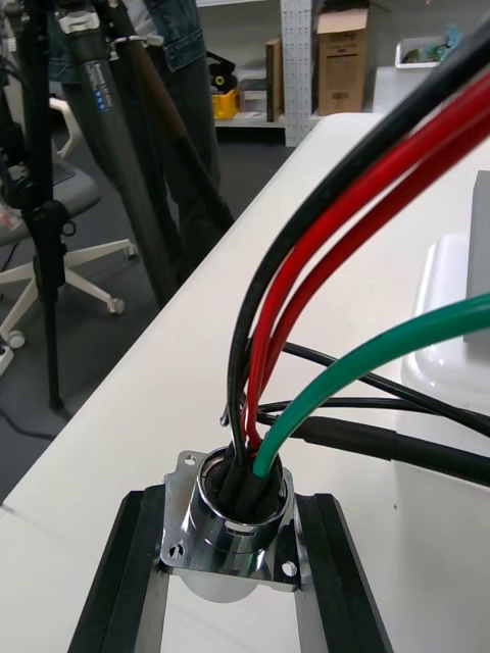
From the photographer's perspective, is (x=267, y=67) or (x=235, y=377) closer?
(x=235, y=377)

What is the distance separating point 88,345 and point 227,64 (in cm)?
206.6

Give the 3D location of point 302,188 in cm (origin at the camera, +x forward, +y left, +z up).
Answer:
(61.7, -9.4, 21.1)

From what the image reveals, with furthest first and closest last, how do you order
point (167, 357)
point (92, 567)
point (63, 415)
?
1. point (63, 415)
2. point (167, 357)
3. point (92, 567)

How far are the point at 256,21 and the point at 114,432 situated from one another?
111.86 inches

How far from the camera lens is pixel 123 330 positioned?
4.836 feet

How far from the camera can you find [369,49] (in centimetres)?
229.2

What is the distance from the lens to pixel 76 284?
1.514 metres

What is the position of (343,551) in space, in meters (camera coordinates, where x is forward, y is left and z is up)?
(0.083, -0.021, -0.048)

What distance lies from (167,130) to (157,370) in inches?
20.62

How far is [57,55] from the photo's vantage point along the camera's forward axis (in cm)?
56.7

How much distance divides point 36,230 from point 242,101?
245.3 cm

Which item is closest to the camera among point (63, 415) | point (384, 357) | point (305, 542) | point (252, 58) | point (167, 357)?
point (384, 357)

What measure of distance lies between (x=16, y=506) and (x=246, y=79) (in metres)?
2.800

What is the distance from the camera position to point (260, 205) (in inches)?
23.19

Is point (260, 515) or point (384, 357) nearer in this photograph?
point (384, 357)

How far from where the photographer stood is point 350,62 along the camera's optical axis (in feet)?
7.131

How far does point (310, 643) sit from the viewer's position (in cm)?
7.4

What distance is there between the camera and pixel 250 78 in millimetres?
2500

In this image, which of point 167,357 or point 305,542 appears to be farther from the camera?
point 167,357

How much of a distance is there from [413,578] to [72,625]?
0.201 meters

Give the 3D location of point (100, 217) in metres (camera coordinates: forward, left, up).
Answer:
(2.096, 0.740, 0.563)

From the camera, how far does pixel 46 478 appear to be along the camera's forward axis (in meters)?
0.305
